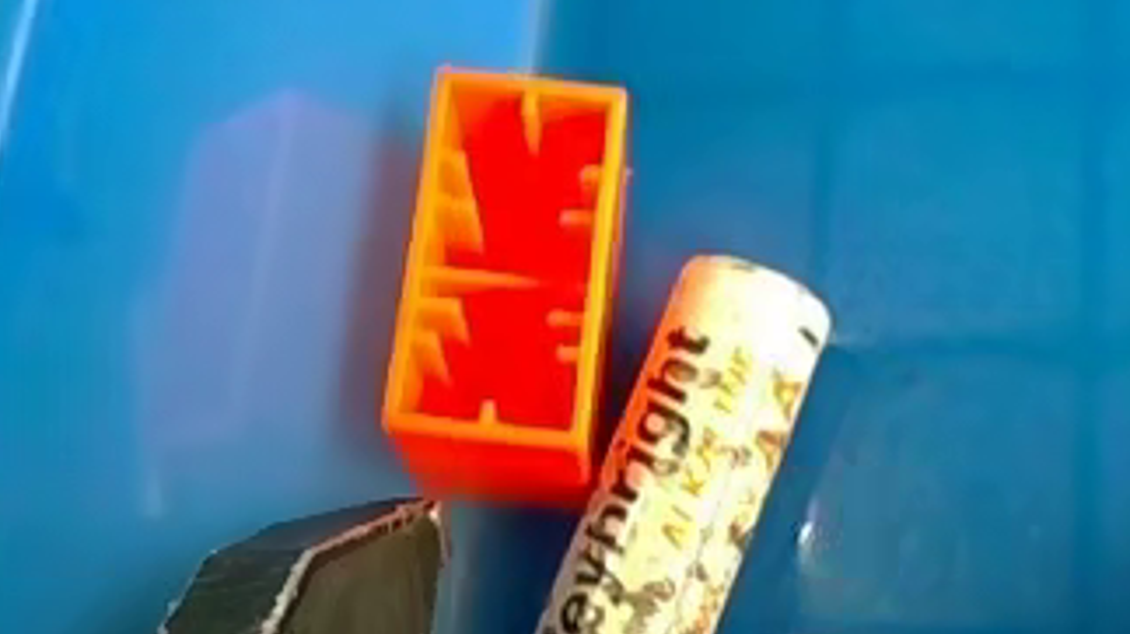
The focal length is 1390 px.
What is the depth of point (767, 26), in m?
0.14
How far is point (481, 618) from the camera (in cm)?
12.2
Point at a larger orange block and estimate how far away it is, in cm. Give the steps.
Location: (519, 204)
Edge pixels: (482, 495), (530, 77)
Size in the image = √((530 - 482)² + (495 - 77)²) = 421 px
True size ≈ 3.4 cm
Distance from the camera = focal length · true size / size in the image = 1390 · 3.4 / 421 = 11.2 cm
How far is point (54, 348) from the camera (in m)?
0.08
